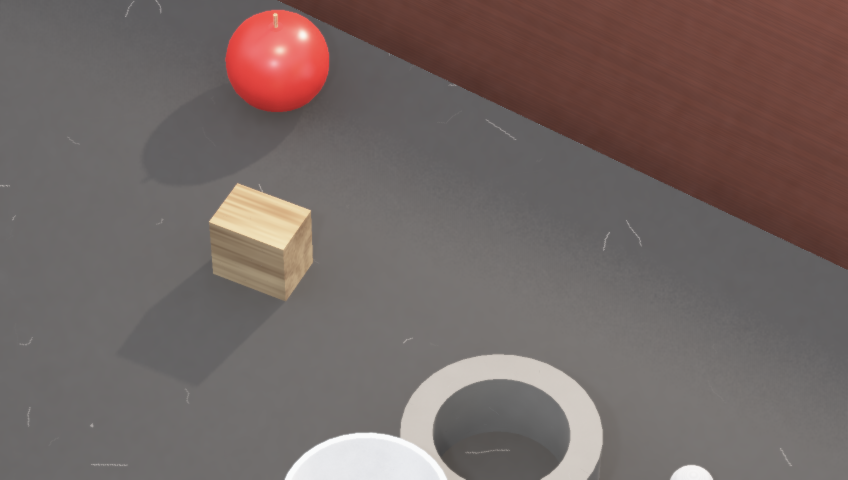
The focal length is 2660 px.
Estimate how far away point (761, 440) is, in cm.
151.7
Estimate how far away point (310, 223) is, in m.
1.578
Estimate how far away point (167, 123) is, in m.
1.683
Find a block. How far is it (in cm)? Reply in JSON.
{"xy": [261, 242], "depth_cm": 155.5}
